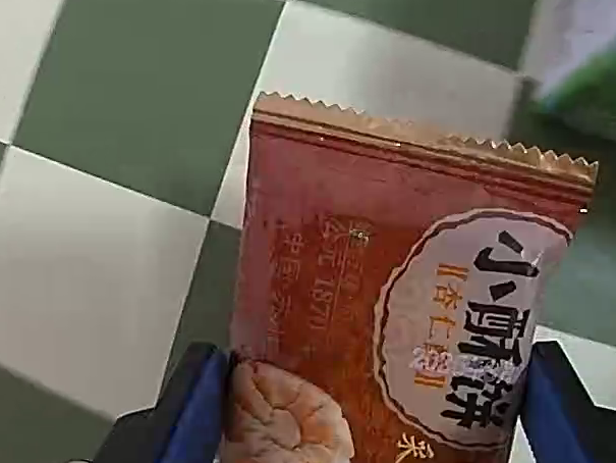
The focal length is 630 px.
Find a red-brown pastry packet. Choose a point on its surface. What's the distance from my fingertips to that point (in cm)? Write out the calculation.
Where the fingertips would meet: pixel (369, 351), depth: about 13.1 cm
Red-brown pastry packet: pixel (402, 253), depth: about 10.8 cm
Ahead = object depth - fingertip depth = 10.8 - 13.1 = -2.3 cm
Right of the fingertips: about 0.6 cm
Down from the fingertips: about -2.3 cm
Distance = sqrt(ahead^2 + right^2 + down^2) = sqrt((-2.3)^2 + 0.6^2 + (-2.3)^2) = 3.3 cm
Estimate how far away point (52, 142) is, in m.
0.188
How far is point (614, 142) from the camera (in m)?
0.194
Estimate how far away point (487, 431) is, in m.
0.109
